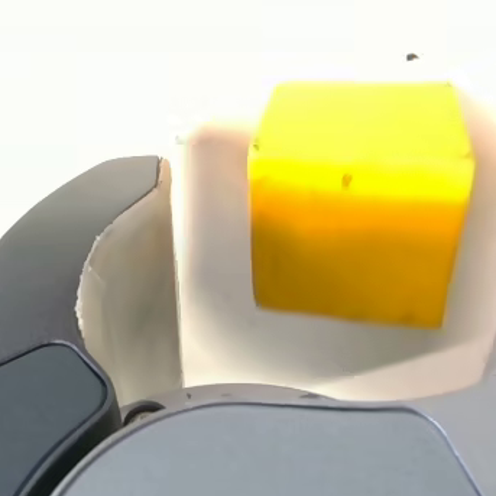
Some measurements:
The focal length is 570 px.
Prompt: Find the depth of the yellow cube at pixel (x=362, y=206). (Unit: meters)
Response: I'd estimate 0.10 meters.

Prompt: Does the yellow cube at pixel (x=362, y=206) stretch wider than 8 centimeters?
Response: No.

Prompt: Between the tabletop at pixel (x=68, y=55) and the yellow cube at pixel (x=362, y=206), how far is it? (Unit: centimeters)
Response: ~9 centimeters

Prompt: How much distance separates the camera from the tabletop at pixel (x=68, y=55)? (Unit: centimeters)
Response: It's 15 centimeters away.

